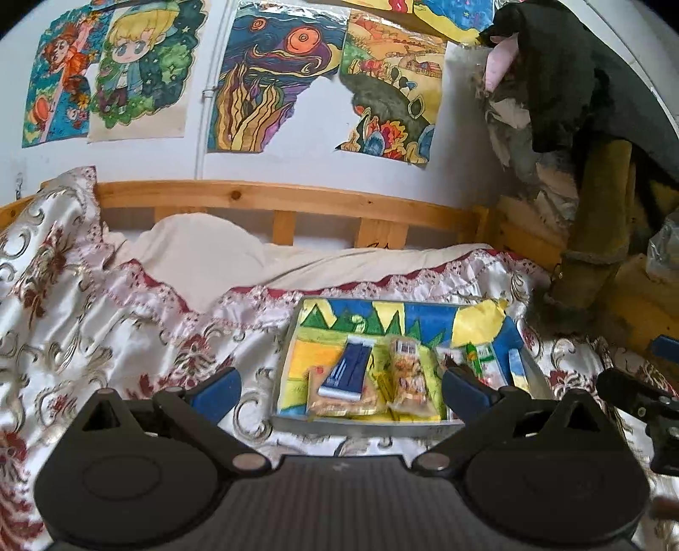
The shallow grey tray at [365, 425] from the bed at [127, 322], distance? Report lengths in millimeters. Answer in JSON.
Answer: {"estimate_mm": 335}
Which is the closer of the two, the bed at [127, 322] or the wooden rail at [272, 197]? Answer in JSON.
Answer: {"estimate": "bed"}
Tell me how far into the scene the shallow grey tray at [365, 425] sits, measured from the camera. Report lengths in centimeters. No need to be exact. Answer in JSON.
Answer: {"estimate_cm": 31}
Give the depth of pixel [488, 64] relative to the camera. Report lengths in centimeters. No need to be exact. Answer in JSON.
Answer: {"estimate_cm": 44}
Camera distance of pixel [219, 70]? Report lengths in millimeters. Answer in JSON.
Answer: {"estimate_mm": 513}
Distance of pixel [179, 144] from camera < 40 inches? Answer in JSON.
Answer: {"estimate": true}
